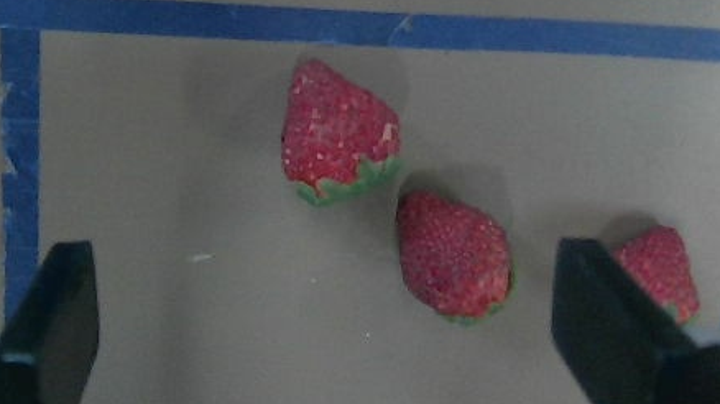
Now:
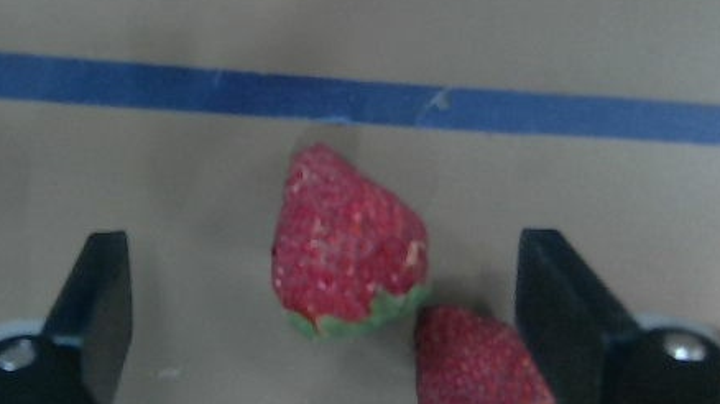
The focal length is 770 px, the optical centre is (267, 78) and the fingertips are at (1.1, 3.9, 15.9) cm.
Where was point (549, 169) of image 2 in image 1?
[495, 79]
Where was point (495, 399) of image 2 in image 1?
[459, 254]
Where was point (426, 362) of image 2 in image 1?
[405, 232]
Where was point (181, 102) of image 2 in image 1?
[208, 30]
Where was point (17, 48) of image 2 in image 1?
out of view
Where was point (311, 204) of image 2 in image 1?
[310, 100]
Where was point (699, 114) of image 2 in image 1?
[611, 30]
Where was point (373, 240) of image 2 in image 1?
[357, 122]
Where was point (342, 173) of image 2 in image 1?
[332, 78]
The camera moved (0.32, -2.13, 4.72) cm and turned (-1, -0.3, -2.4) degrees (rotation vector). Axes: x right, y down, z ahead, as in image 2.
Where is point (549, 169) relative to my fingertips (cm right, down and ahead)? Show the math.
Match in image 1: (495, 79)
Lens distortion: small
Without the rotation = (495, 79) rotated by (1, 0.3, 2.4) degrees = (499, 75)
Shift in y = 75 - 169 = -94 px
Pixels from centre = 75 - 78 = -3 px
Depth = (focal length × move down - pixels from centre × move ahead) / shift = (770 × (-2.13) - (-3) × 4.72) / (-94) = (-1640.1 - (-14.16)) / (-94) = -1625.94 / (-94) = 17.3 cm
Right of the camera = (x - centre x) × depth / focal length = (549 - 267) × 17.3 / 770 = 6.3 cm
Down from the camera = (y - centre y) × depth / focal length = (169 - 78) × 17.3 / 770 = 2.0 cm
From the fingertips = (right, down, depth) - fingertips = (6.3, 2.0, 17.3) - (1.1, 3.9, 15.9) = (5.2, -1.9, 1.4) cm
Between the fingers? no
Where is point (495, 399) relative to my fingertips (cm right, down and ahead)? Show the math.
Match in image 1: (459, 254)
Lens distortion: small
Without the rotation = (459, 254) rotated by (1, 0.3, 2.4) degrees = (455, 248)
Shift in y = 248 - 399 = -151 px
Pixels from centre = 248 - 78 = 170 px
Depth = (focal length × move down - pixels from centre × move ahead) / shift = (770 × (-2.13) - 170 × 4.72) / (-151) = (-1640.1 - 802.4) / (-151) = -2442.5 / (-151) = 16.2 cm
Right of the camera = (x - centre x) × depth / focal length = (495 - 267) × 16.2 / 770 = 4.8 cm
Down from the camera = (y - centre y) × depth / focal length = (399 - 78) × 16.2 / 770 = 6.8 cm
From the fingertips = (right, down, depth) - fingertips = (4.8, 6.8, 16.2) - (1.1, 3.9, 15.9) = (3.7, 2.9, 0.3) cm
Between the fingers? no
